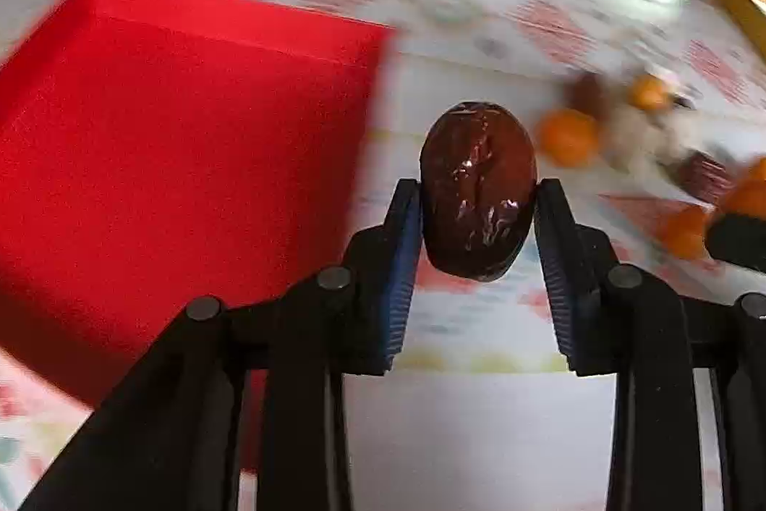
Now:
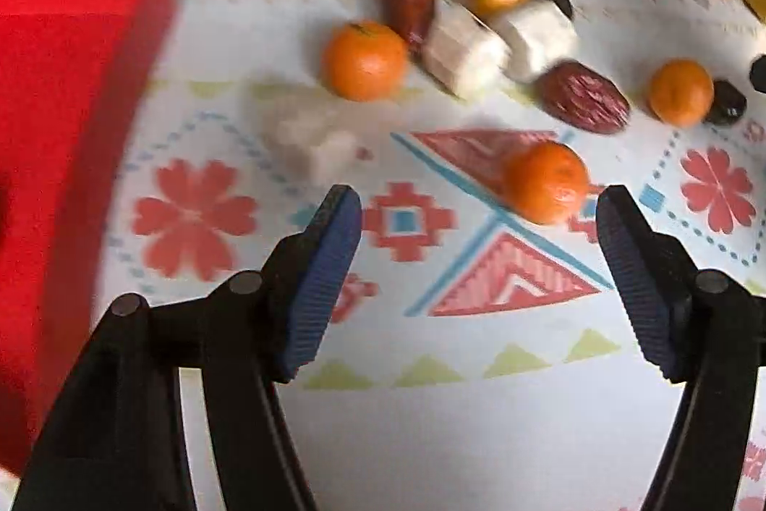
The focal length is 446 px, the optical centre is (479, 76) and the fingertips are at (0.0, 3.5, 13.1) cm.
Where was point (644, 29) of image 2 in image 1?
[733, 130]
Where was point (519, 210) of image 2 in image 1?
[674, 252]
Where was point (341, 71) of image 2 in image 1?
[553, 143]
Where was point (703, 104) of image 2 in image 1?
out of view
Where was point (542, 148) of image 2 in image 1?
[687, 210]
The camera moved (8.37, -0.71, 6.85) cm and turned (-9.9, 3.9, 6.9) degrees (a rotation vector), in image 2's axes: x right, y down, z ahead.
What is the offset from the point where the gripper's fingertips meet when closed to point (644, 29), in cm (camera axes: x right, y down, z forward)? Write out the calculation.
In image 1: (733, 130)
Lens distortion: too large to triangulate
Depth ≈ 28.2 cm
Right of the camera ≈ 11.0 cm
Down from the camera ≈ -3.1 cm
From the fingertips = (right, down, depth) - fingertips = (11.0, -3.1, 28.2) - (0.0, 3.5, 13.1) = (11.0, -6.6, 15.1) cm
Between the fingers? no
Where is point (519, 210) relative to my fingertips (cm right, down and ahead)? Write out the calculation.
In image 1: (674, 252)
Lens distortion: too large to triangulate
Depth ≈ 16.3 cm
Right of the camera ≈ 1.5 cm
Down from the camera ≈ 5.1 cm
From the fingertips = (right, down, depth) - fingertips = (1.5, 5.1, 16.3) - (0.0, 3.5, 13.1) = (1.5, 1.6, 3.2) cm
Between the fingers? no
